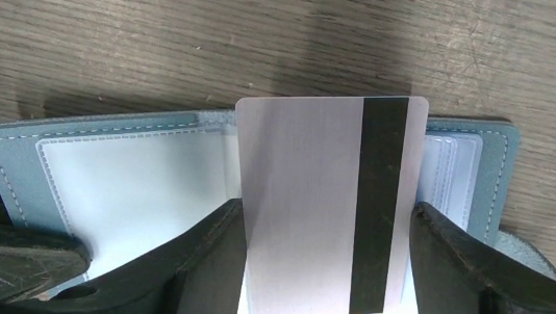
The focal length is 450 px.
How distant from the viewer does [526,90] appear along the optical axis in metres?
0.128

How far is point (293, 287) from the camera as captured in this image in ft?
0.500

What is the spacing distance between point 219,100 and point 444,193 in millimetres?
77

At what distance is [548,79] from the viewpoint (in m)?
0.126

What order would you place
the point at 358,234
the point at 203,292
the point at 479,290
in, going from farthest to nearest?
the point at 358,234 → the point at 203,292 → the point at 479,290

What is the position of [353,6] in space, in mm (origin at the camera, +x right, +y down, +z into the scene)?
(21, -42, 123)

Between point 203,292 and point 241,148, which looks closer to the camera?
point 203,292

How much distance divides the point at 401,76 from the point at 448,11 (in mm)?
22

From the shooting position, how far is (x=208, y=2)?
127 mm

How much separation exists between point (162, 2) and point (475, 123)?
3.83 inches

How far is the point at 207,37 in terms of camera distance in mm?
132

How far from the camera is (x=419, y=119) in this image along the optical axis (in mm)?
126

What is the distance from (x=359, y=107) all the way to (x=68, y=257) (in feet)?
0.347

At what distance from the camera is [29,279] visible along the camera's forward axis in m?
0.154

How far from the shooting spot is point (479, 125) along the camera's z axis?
5.19 inches

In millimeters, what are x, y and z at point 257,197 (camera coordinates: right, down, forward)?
(-6, 12, 139)

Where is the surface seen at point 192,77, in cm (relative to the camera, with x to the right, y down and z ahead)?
(-2.5, -2.4, 13.8)

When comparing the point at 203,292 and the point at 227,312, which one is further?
the point at 227,312

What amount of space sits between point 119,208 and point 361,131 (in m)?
0.081

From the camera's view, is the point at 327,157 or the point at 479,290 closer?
the point at 479,290

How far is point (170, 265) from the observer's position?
9.3cm

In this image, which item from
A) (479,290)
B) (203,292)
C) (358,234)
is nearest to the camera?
(479,290)

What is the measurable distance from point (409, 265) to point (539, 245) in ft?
0.172
